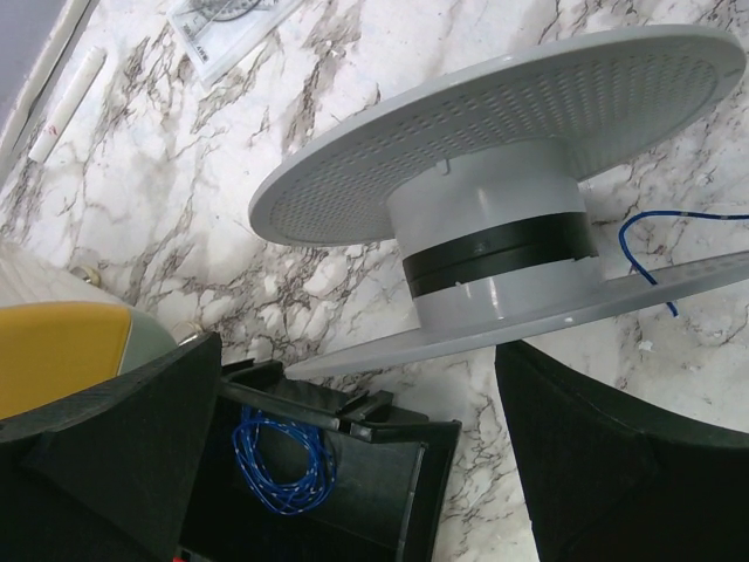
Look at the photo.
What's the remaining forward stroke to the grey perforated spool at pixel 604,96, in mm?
Approx. 52 mm.
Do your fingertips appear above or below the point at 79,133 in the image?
The fingertips appear below the point at 79,133 in the image.
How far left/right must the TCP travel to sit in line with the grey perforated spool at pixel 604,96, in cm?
It's 7.6 cm right.
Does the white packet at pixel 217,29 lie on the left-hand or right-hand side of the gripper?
Pretty sure it's left.
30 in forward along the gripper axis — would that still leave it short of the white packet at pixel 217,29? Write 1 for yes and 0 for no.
0
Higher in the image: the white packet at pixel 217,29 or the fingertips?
The white packet at pixel 217,29 is higher in the image.
